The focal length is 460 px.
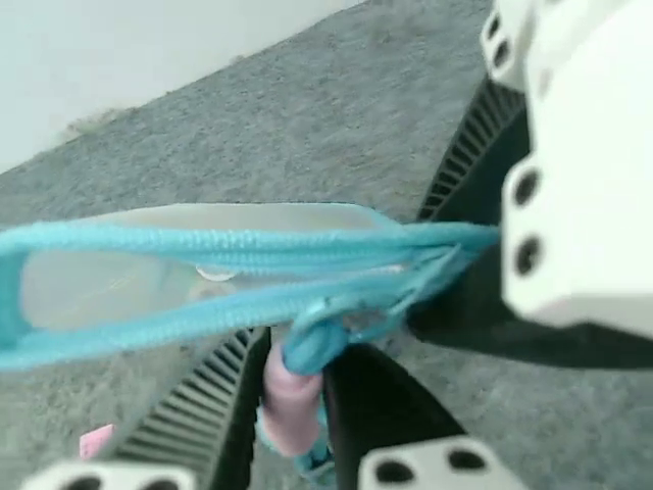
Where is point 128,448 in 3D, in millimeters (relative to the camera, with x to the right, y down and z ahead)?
(-33, 34, 77)

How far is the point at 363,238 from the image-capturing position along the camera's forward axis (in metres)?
0.094

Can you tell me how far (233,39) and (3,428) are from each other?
12.34 inches

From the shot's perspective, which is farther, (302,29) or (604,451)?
(302,29)

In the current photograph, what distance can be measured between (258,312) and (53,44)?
36.1 cm

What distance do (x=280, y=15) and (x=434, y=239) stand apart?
341 mm

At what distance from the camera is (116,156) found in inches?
13.15

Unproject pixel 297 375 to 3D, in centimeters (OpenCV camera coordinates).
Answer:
(-0.7, 3.0, 10.9)

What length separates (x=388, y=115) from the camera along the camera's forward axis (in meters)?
0.295

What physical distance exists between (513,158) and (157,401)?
95mm

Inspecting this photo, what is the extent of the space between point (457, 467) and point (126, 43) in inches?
15.81

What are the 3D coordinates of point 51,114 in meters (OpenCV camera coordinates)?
(-0.221, -0.107, 0.372)

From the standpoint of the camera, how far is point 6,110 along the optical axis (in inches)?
14.07

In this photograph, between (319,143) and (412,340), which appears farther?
(319,143)

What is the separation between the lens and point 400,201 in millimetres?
256

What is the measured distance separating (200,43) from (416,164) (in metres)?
0.228

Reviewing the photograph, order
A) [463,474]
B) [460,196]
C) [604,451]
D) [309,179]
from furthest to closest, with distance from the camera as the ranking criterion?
[309,179] > [604,451] > [460,196] > [463,474]

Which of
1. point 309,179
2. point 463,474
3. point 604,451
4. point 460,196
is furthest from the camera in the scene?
point 309,179

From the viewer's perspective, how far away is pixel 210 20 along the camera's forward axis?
0.382 meters

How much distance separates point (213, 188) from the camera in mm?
291

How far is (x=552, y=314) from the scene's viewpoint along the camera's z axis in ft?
0.215

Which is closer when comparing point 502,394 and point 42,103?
point 502,394

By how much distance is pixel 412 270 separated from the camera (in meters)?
0.100
